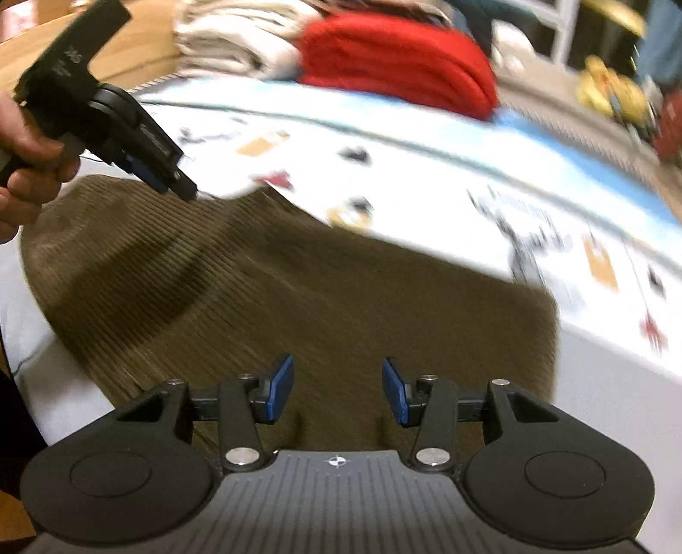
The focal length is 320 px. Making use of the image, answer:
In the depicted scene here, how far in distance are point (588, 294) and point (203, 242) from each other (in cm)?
46.7

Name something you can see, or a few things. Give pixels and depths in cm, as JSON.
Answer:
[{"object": "pants", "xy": [298, 291], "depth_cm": 25.9}]

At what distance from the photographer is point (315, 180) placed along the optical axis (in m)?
0.457

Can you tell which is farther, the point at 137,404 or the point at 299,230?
the point at 299,230

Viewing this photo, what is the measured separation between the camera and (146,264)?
0.274m

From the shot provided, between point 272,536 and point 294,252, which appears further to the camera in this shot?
point 294,252

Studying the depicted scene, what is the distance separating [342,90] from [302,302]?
794mm

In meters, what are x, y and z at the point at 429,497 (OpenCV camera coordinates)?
(0.015, 0.038, 0.045)

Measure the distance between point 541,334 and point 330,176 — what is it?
0.363m

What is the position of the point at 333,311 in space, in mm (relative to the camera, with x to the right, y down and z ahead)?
(-6, 26, 246)

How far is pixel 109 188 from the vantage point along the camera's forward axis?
34.8 centimetres

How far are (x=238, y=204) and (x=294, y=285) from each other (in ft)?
0.408

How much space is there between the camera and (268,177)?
0.456 m

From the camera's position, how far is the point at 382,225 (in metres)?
0.393

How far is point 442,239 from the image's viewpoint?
383 millimetres

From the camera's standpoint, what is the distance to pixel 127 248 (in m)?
0.286

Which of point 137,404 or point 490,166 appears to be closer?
point 137,404

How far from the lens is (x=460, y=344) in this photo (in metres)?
0.227
